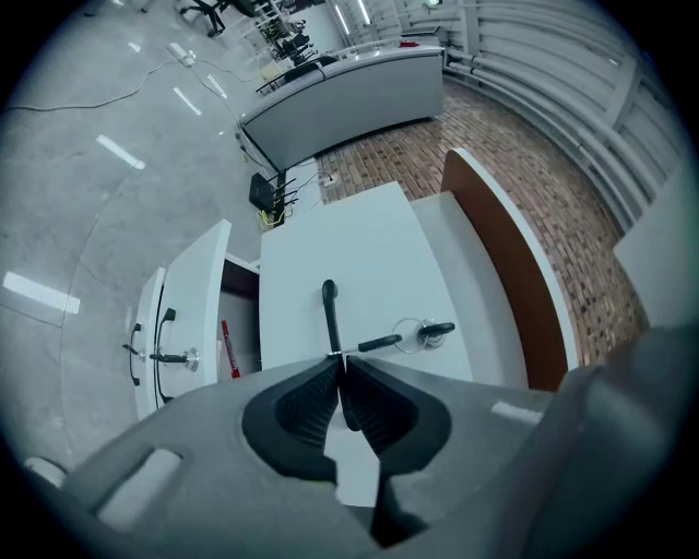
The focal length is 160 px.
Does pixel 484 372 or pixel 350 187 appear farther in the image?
pixel 350 187

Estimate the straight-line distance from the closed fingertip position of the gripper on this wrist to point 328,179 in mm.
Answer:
1245

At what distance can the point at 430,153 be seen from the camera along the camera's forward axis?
0.88 m

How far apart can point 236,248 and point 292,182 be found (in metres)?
0.77

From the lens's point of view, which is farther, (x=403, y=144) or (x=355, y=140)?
(x=355, y=140)

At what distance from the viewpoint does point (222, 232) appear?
15.7 cm

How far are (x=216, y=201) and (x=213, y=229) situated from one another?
69.9 centimetres

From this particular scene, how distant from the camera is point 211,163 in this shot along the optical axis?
0.59m

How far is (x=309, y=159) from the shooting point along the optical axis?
1224 mm

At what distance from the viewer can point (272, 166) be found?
117.6 centimetres

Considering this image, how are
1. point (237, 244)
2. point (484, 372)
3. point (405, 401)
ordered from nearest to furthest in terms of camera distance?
point (405, 401) → point (484, 372) → point (237, 244)

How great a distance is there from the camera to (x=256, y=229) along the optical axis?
857mm

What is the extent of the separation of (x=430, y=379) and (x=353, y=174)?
4.016ft

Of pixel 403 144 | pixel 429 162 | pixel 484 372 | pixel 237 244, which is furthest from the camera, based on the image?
pixel 403 144

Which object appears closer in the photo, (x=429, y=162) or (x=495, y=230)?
(x=495, y=230)

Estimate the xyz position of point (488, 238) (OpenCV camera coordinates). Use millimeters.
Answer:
(151, -41, 140)

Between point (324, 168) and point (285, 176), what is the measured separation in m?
0.34

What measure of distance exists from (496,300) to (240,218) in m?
0.99

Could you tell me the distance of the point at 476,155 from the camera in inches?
30.01

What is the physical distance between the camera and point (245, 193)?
82.1 centimetres

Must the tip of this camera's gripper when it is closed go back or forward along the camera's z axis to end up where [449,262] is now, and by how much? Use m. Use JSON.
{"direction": "forward", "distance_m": 0.057}

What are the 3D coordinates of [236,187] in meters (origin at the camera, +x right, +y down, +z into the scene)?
(-0.607, -0.500, 0.756)

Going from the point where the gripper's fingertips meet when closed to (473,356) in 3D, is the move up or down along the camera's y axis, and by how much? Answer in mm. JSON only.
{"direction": "down", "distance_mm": 26}

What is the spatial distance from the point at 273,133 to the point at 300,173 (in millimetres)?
372

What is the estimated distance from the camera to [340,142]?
110.6 centimetres

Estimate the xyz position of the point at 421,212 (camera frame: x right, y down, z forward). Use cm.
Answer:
(9.8, -8.4, 19.7)

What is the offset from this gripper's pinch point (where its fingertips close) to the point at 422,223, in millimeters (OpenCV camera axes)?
(89, -121, 83)
